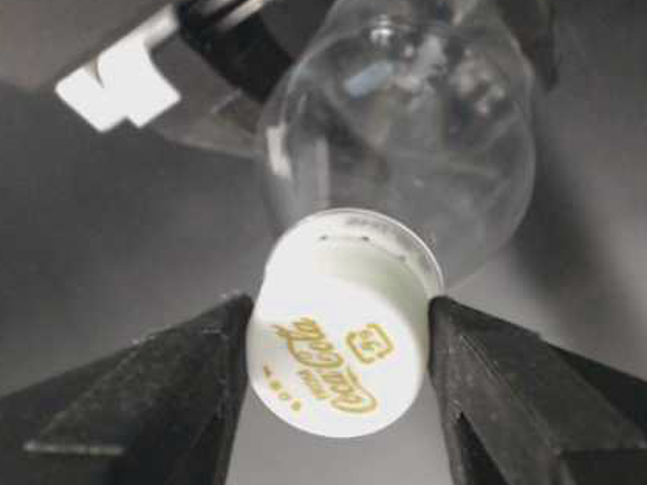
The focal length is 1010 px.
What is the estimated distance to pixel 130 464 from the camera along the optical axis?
0.314ft

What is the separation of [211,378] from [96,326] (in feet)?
0.983

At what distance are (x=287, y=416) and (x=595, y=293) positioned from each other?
22.9cm

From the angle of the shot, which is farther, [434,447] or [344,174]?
[434,447]

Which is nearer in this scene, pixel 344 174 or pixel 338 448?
pixel 344 174

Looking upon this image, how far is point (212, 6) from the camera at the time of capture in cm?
26.0

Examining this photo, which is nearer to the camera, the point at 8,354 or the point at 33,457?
the point at 33,457

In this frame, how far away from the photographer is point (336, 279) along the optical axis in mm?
152

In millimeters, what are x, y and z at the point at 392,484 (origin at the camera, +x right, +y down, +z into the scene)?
(29, 102, 422)

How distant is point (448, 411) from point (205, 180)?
0.809 ft

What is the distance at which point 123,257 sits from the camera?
40.1 cm

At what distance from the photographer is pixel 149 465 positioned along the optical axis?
103mm

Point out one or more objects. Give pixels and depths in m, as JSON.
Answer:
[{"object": "cap", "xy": [342, 343], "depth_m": 0.155}]

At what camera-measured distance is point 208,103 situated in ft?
0.877

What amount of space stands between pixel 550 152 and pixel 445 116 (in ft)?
0.475

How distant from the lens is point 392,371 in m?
0.155

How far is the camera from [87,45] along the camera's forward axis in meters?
0.169

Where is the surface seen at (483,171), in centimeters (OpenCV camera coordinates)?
(3.4, -1.5, 21.4)
